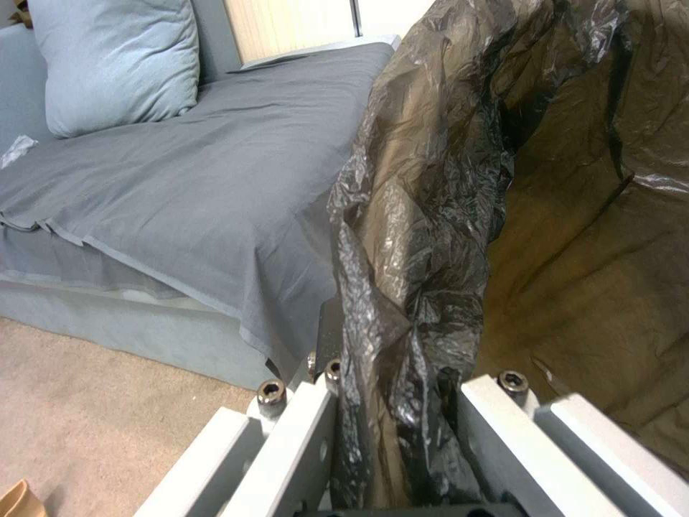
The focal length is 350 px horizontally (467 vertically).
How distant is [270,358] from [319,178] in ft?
0.739

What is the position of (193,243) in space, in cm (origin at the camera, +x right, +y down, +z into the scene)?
(-20.9, -2.2, 49.2)

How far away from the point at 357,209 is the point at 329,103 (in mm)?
639

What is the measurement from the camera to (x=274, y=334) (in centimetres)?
47.2

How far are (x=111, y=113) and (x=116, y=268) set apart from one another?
58.2cm

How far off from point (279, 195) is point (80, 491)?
506mm

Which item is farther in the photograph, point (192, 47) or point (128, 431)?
point (192, 47)

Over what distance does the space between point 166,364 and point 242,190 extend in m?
0.387

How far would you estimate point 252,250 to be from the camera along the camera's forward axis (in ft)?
1.503

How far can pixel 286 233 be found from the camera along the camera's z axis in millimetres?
482

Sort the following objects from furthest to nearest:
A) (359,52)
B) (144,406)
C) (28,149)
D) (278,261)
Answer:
1. (28,149)
2. (359,52)
3. (144,406)
4. (278,261)

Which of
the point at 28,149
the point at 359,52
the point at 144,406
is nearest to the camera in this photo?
the point at 144,406

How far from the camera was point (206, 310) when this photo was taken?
21.63 inches

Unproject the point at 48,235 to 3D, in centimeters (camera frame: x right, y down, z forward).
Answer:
(-52.9, -3.9, 62.5)

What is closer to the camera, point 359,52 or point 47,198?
point 47,198

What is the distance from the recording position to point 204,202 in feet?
1.759

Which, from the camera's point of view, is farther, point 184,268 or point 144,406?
point 144,406

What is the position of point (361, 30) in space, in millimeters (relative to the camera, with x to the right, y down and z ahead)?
(56, -512, 1016)

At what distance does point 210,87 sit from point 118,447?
76.3 centimetres

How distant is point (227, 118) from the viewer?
0.807 m

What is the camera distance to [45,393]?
0.742 m

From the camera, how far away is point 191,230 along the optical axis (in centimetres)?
50.0

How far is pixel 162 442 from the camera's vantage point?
0.626 m
